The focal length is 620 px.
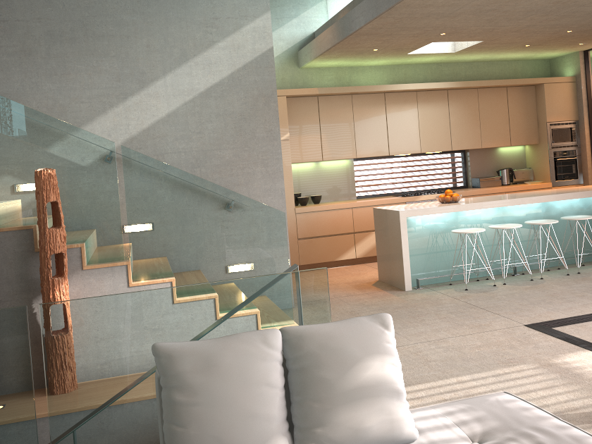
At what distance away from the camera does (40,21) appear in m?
5.88

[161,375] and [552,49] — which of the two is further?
[552,49]

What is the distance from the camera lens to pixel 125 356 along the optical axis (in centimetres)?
291

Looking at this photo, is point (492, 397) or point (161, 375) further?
point (492, 397)

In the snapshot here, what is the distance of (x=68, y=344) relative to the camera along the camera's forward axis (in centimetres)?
285

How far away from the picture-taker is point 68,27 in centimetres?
594

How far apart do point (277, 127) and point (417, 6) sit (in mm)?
1875

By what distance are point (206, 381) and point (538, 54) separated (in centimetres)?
904

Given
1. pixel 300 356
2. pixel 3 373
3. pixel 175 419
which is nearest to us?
pixel 175 419

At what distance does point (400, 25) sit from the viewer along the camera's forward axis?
265 inches

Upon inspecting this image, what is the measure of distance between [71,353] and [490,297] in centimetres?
463

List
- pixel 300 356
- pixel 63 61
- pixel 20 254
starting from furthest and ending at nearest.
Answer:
pixel 63 61 → pixel 20 254 → pixel 300 356

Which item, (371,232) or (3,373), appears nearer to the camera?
(3,373)

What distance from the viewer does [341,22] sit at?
23.7ft

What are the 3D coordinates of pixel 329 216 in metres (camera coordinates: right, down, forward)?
(0.48, -0.09, 8.86)

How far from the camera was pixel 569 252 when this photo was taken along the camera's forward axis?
770 centimetres

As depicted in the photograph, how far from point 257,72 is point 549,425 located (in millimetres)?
4791

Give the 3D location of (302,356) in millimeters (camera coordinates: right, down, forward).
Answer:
(27, 511, 2437)

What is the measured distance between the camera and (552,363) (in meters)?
4.33

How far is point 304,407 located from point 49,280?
9.19ft

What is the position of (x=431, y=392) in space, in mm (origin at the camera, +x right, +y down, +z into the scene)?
(856, 1072, 4005)

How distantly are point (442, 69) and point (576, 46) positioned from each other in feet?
6.64

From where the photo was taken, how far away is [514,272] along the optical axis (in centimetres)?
738
